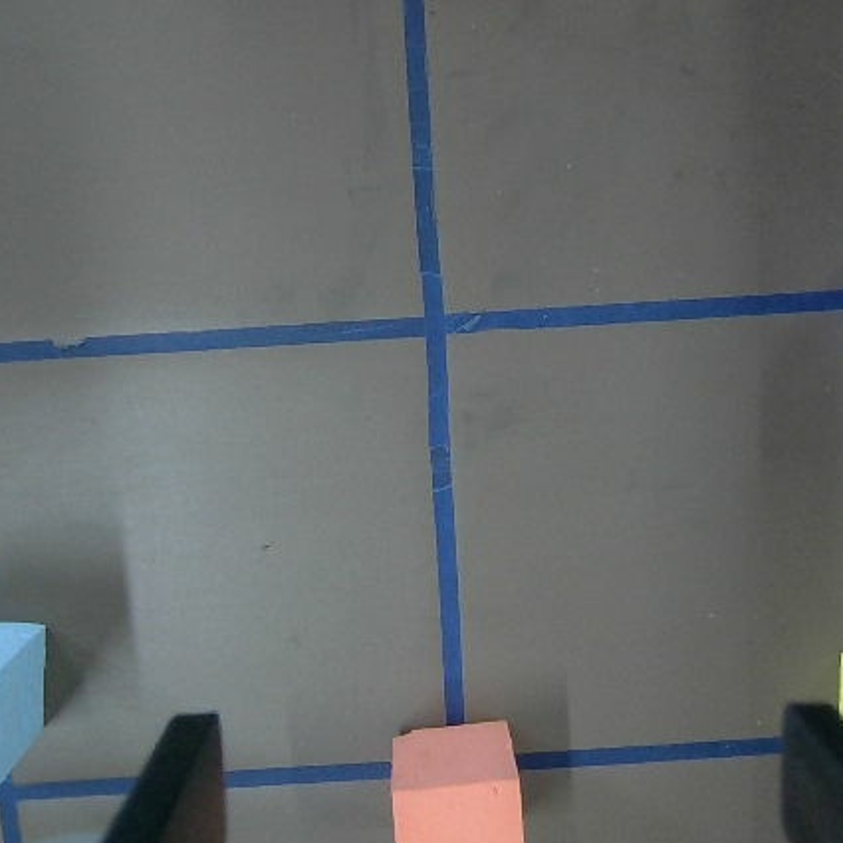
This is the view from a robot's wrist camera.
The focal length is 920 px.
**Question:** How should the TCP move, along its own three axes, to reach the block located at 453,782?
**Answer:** Left 0.1 centimetres, down 15.9 centimetres, forward 26.9 centimetres

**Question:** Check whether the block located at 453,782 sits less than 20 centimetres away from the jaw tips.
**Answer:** No

